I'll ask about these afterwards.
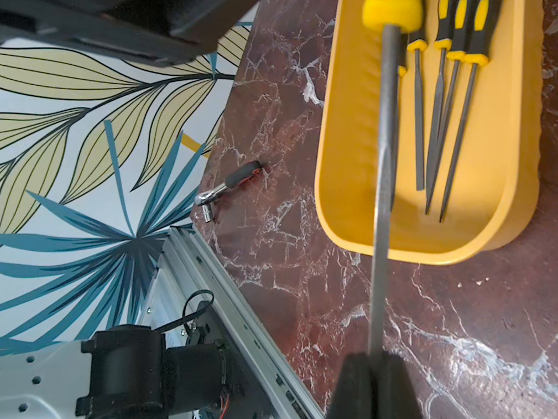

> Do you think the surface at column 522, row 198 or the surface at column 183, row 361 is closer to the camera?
The surface at column 522, row 198
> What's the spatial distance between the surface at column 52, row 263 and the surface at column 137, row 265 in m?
Around 0.119 metres
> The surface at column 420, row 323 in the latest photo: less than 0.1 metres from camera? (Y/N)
N
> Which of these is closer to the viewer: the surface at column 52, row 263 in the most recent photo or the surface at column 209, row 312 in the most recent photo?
The surface at column 209, row 312 in the most recent photo
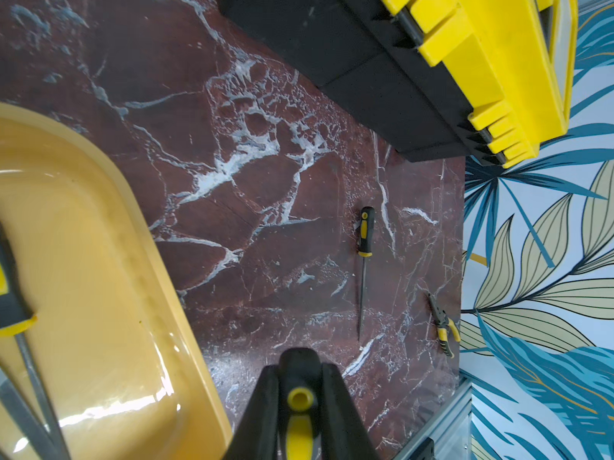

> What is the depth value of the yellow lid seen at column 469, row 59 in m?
Around 0.194 metres
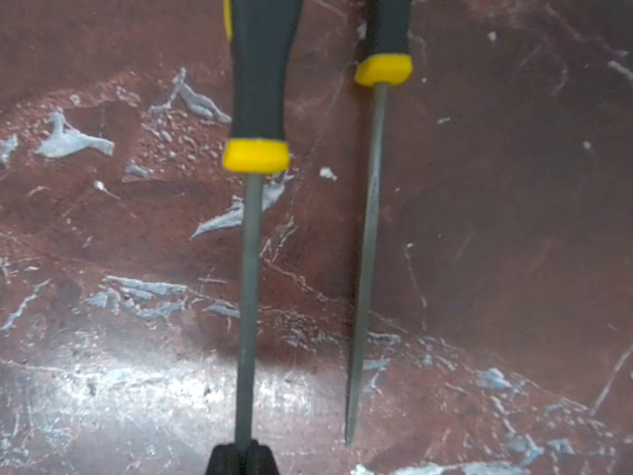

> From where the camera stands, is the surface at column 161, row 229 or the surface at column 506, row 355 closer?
The surface at column 161, row 229
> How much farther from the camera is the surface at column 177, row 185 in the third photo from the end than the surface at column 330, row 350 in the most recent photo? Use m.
0.597 metres
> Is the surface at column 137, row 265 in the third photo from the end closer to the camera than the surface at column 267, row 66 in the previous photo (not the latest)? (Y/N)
N
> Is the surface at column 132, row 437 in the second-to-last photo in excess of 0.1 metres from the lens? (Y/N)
Y
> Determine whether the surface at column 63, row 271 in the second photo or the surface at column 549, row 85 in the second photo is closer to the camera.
The surface at column 63, row 271 in the second photo
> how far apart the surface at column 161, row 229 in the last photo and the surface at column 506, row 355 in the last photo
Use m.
Around 0.122 metres
